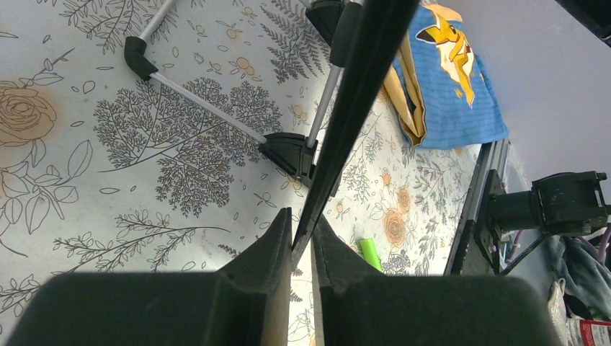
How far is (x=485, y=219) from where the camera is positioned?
0.494m

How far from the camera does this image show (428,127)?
1.319 ft

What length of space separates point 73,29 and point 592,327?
1079 millimetres

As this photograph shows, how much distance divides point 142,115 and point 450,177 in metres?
0.425

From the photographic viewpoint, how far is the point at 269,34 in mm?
268

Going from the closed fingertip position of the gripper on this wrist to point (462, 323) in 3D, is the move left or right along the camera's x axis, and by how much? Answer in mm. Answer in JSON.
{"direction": "right", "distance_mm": 18}

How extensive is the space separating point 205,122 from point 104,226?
88mm

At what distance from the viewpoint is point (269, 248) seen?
0.094 meters

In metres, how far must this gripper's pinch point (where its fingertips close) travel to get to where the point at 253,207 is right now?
0.078

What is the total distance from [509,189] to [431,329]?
0.762m

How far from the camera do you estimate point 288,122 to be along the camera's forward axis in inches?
10.25

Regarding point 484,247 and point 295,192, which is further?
point 484,247

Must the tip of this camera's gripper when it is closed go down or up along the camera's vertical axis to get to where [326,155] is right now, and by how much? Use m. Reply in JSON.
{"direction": "up", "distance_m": 0.023}

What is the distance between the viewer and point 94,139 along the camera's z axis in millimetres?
161

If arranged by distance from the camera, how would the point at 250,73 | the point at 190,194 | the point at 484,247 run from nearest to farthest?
the point at 190,194 → the point at 250,73 → the point at 484,247

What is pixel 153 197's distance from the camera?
0.573ft

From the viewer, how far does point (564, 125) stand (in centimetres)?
68.2

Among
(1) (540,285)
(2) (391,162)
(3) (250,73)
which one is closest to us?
(3) (250,73)

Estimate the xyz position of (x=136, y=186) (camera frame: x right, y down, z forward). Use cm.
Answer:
(-9.4, 0.6, 17.0)

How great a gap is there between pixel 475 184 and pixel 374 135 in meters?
0.290

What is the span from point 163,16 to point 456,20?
1.857 feet

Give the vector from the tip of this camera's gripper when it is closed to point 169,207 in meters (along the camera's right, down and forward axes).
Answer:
(-0.078, -0.001, 0.030)

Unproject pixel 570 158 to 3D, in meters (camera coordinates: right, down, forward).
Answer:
(0.613, -0.042, 0.713)

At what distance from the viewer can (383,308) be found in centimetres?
3.2

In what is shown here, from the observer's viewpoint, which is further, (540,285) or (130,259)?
(540,285)

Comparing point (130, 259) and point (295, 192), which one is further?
point (295, 192)

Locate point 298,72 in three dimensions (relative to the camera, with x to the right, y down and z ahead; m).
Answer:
(-0.008, -0.095, 0.283)
